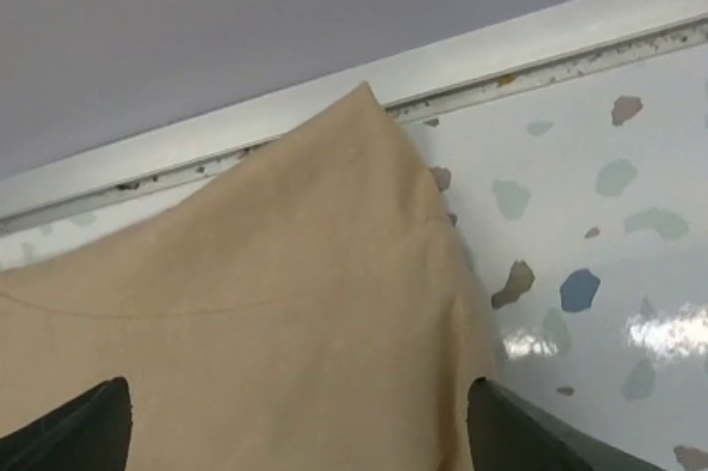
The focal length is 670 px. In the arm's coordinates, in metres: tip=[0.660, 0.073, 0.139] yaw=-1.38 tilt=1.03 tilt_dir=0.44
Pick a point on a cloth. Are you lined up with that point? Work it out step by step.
Cloth: at (292, 321)
Where the gripper would land if lowered vertically: (409, 391)
Error right in the image ≈ -0.048 m
Error up in the image ≈ 0.029 m
Image right, in the arm's axes = (cos(yaw), sin(yaw)) = (cos(-1.38), sin(-1.38)) = (0.190, -0.982)
Image up, in the arm's axes = (-sin(yaw), cos(yaw)) = (0.982, 0.190)
Move = error right * image right + error up * image up = -0.048 * (0.190, -0.982) + 0.029 * (0.982, 0.190) = (0.019, 0.053) m
New position = tip + move = (0.660, 0.073) + (0.019, 0.053) = (0.679, 0.126) m
Length of the move = sqrt(0.019^2 + 0.053^2) = 0.056 m
Lined up (within 0.02 m)? 0.056 >= 0.02, so no
